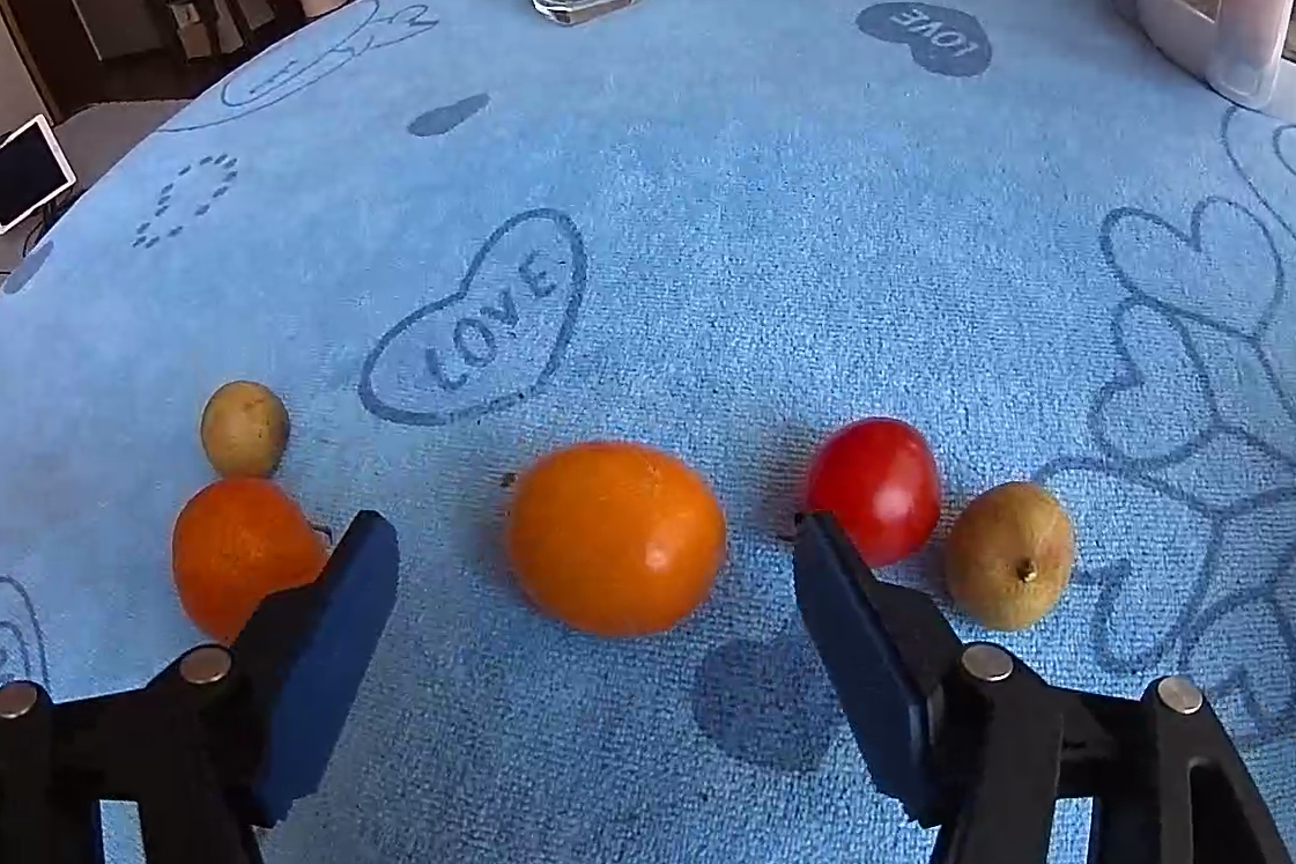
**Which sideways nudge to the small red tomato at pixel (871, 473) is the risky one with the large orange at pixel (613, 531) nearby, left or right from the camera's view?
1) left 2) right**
1)

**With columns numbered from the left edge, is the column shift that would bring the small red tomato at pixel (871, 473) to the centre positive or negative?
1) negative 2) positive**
1)

